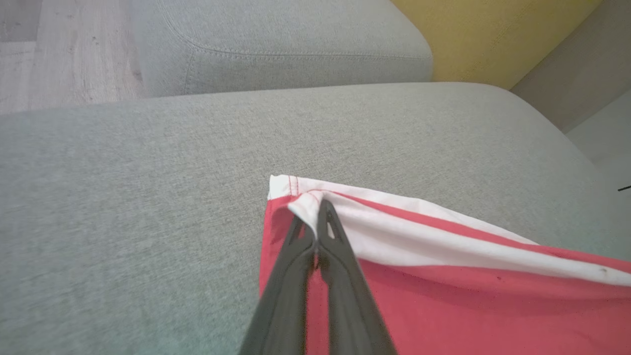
Q1. How far does point <101, 222> lie from the point of view of this shot?
A1. Estimated at 12.3 centimetres.

Q2. distance from camera to point <65, 130>?
A2. Its depth is about 15.4 centimetres.

Q3. point <464, 33> further than 27 centimetres from cam
(Y/N)
A3. Y

Q4. Let me know the depth of point <176, 263>.
A4. I'd estimate 12.1 centimetres.

Q5. Could you figure out which of point <461, 155> and point <218, 51> is farther away?
A5. Point <218, 51>, it's more distant.

